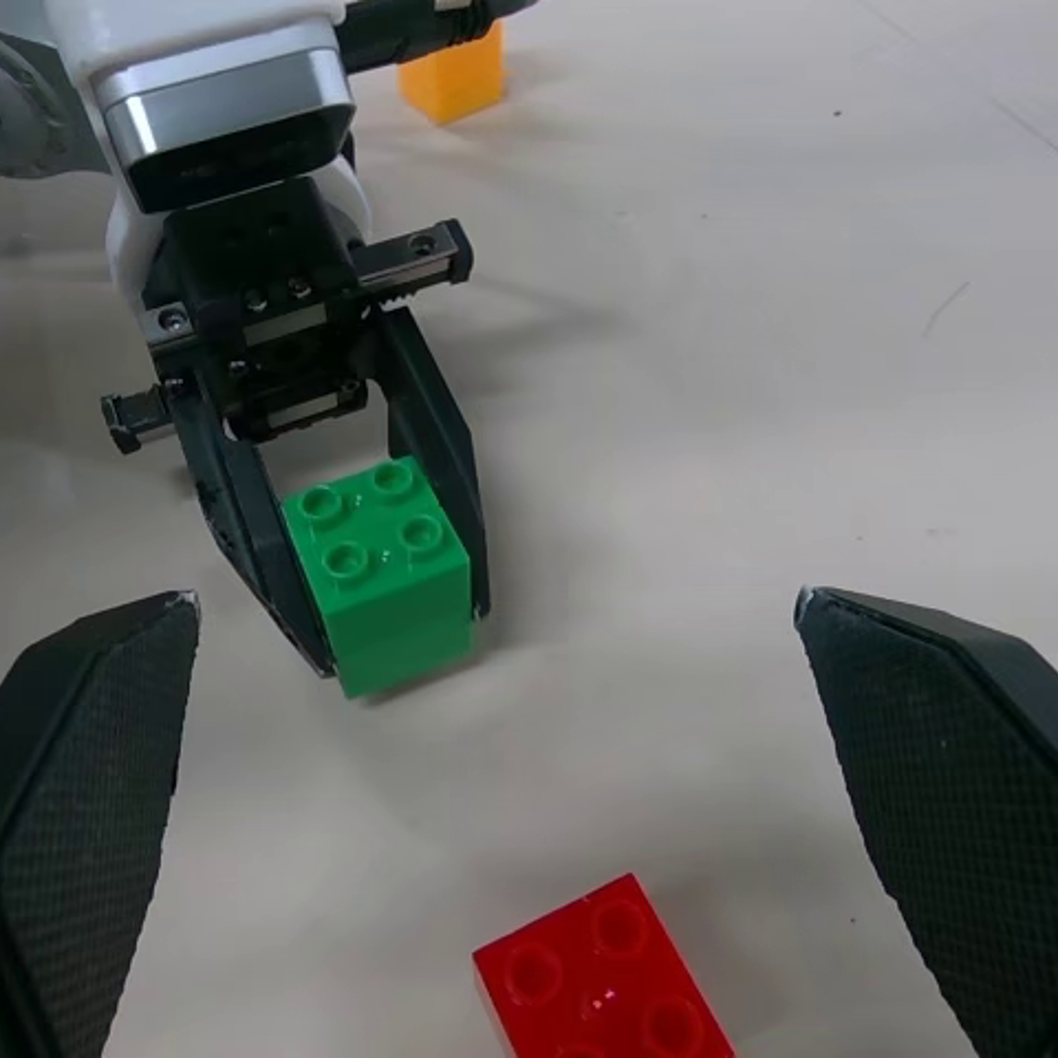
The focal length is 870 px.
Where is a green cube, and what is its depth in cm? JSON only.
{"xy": [386, 563], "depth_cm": 16.9}
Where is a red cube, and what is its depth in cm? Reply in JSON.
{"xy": [587, 981], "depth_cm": 13.4}
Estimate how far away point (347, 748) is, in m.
0.19
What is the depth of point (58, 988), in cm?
6.3
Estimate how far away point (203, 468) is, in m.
0.19
